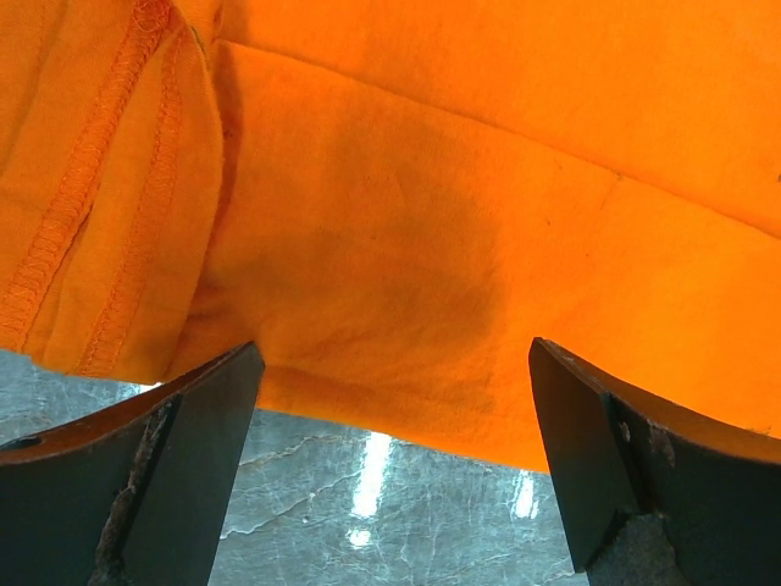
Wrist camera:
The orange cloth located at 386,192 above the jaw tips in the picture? Yes.
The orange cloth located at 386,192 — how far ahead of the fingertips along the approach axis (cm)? 4.3 centimeters.
